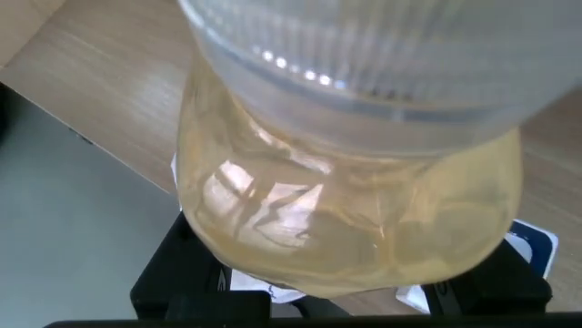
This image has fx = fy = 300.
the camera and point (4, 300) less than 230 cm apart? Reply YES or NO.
YES
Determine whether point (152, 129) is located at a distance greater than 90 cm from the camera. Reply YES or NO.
NO
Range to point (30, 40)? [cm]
About 54.9 cm
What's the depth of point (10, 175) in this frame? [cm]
About 133.6 cm
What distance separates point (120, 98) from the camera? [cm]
About 48.8 cm
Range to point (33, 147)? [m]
About 1.383 m
